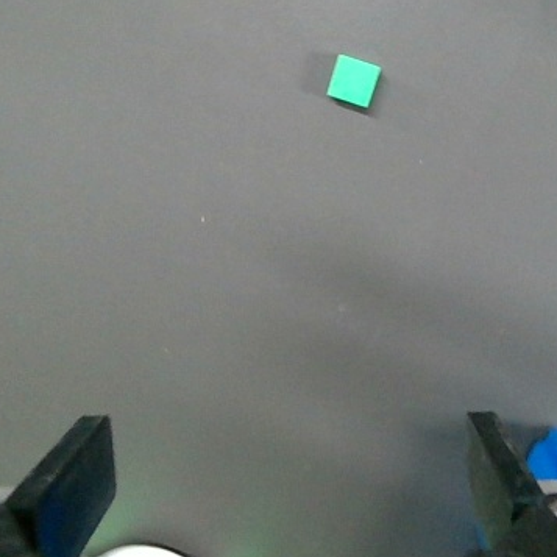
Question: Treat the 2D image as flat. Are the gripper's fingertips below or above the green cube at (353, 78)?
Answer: Below

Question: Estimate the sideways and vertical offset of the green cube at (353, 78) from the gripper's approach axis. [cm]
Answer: Right: 3.0 cm, up: 15.5 cm

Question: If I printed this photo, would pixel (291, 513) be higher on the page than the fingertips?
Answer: No

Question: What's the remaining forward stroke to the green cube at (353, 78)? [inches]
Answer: Approx. 14.2 in

